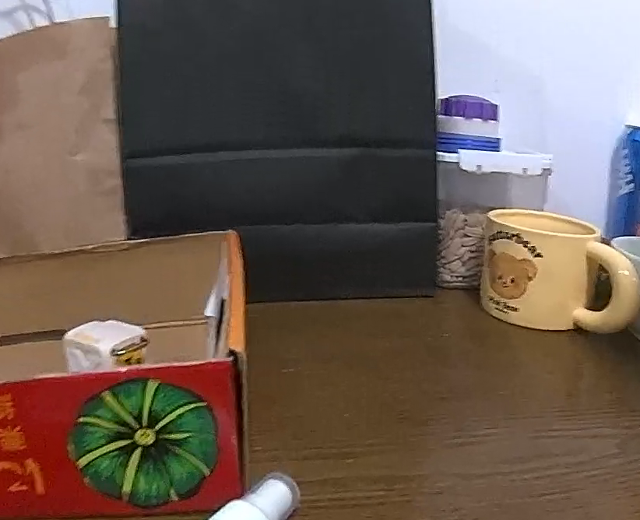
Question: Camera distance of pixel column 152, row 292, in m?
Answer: 0.42 m

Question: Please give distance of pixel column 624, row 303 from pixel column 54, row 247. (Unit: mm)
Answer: 474 mm

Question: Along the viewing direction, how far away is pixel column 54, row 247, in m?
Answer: 0.49 m

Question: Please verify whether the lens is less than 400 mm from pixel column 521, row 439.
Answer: yep

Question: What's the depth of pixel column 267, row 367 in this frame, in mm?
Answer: 358 mm

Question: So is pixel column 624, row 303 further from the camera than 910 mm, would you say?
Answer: nope

